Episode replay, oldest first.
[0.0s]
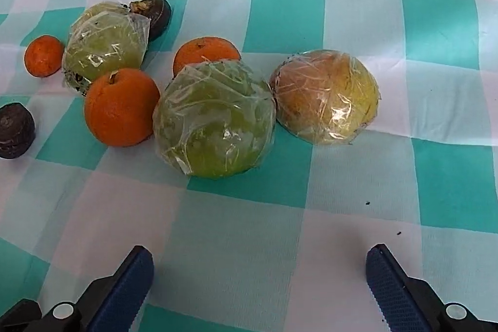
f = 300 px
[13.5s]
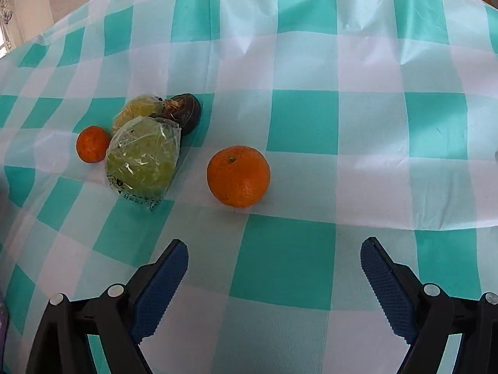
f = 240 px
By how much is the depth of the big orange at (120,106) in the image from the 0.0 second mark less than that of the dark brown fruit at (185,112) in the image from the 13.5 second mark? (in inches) 2.1 in.
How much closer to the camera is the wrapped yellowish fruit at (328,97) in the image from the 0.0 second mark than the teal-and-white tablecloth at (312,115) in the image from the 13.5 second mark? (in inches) 1.8 in.
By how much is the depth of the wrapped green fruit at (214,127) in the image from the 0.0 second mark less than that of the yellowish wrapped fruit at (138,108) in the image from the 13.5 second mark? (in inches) 2.7 in.
